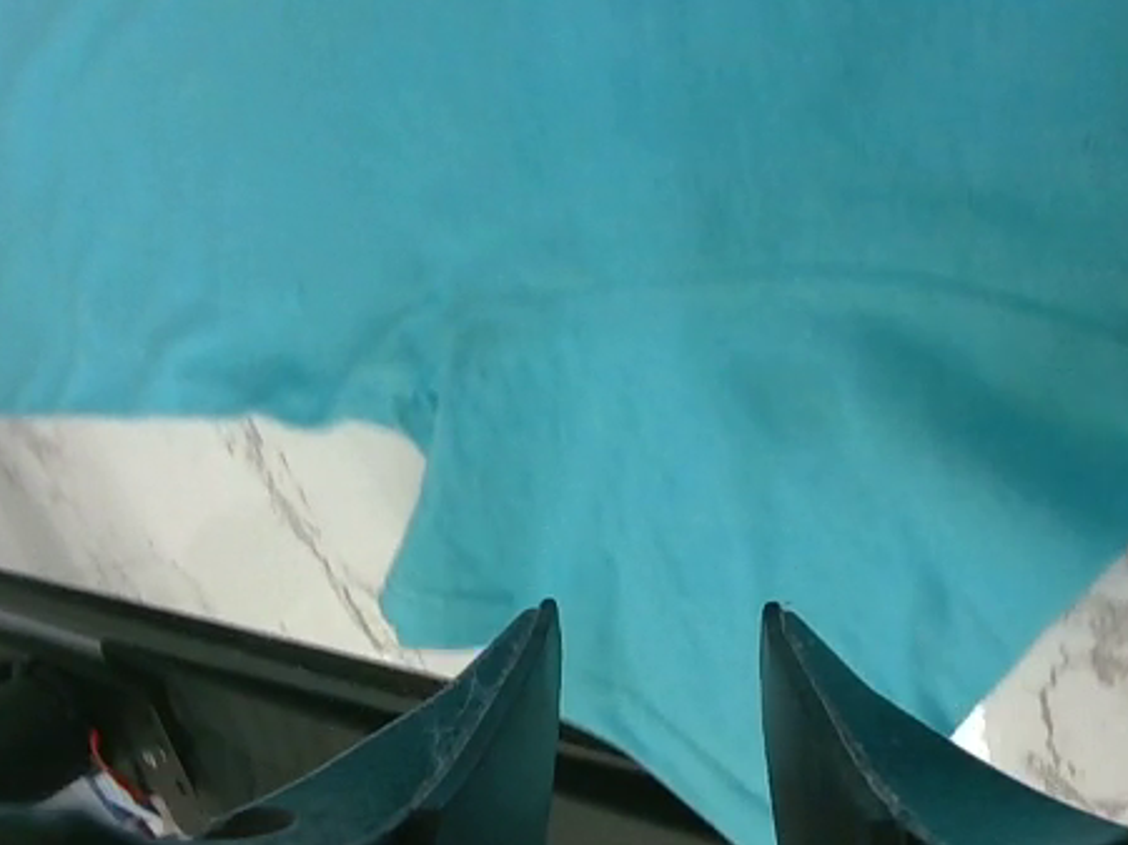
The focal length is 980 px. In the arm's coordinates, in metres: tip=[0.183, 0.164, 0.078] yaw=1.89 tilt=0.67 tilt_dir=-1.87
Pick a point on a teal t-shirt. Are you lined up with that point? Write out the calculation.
Teal t-shirt: pixel (815, 249)
Where the gripper would land if it went straight down: (835, 461)
Offset right in the image ≈ -0.006 m
Offset up in the image ≈ 0.043 m
Image right, in the arm's axes = (cos(yaw), sin(yaw)) = (cos(1.89), sin(1.89)) = (-0.314, 0.949)
Image up, in the arm's axes = (-sin(yaw), cos(yaw)) = (-0.949, -0.314)
Move = offset right × image right + offset up × image up = -0.006 × (-0.314, 0.949) + 0.043 × (-0.949, -0.314) = (-0.039, -0.019) m
Goal = tip + move = (0.183, 0.164) + (-0.039, -0.019) = (0.144, 0.145) m
Length of the move = √((-0.039)² + (-0.019)²) = 0.043 m
Lined up (within 0.02 m)? 0.043 ≥ 0.02, so no
